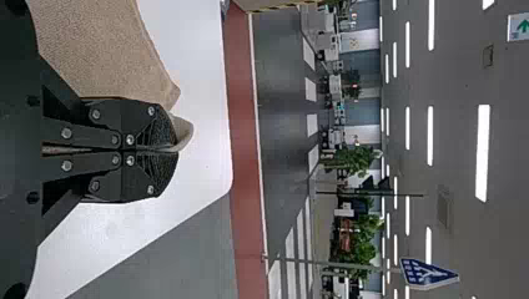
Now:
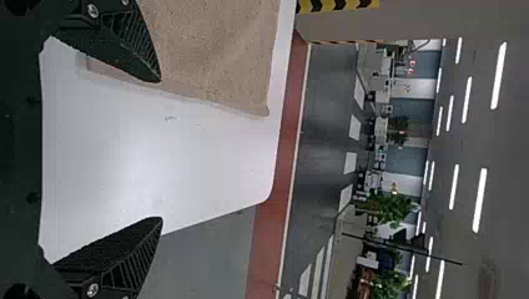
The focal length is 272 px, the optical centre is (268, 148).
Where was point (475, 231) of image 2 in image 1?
[430, 164]
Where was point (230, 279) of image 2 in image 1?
[218, 262]
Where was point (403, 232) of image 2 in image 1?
[370, 178]
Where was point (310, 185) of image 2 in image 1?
[277, 154]
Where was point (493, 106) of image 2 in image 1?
[430, 47]
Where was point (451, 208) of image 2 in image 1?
[407, 148]
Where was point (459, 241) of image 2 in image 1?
[418, 175]
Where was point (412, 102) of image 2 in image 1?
[360, 55]
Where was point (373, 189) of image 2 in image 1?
[338, 145]
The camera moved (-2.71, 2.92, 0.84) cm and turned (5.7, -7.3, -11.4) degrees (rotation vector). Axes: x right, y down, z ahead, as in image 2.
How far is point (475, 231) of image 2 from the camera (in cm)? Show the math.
In image 1: (430, 164)
Lens distortion: small
Corrected for the turn = (430, 164) rotated by (-5.7, 7.3, 11.4) degrees = (474, 233)
Shift in y = 233 - 231 = 2 px, too small to triangulate
Estimated depth ≈ 519.1 cm
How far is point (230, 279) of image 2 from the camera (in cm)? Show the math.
In image 1: (218, 262)
Lens distortion: small
Corrected for the turn = (218, 262) rotated by (-5.7, 7.3, 11.4) degrees = (227, 283)
Shift in y = 283 - 279 = 4 px, too small to triangulate
Estimated depth ≈ 219.1 cm
